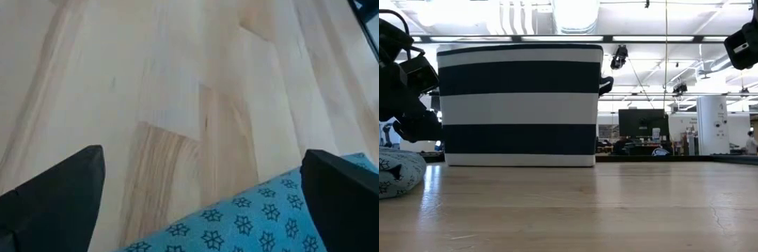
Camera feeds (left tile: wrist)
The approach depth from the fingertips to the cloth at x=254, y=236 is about 3.5 centimeters.
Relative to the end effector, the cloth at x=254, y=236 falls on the right.
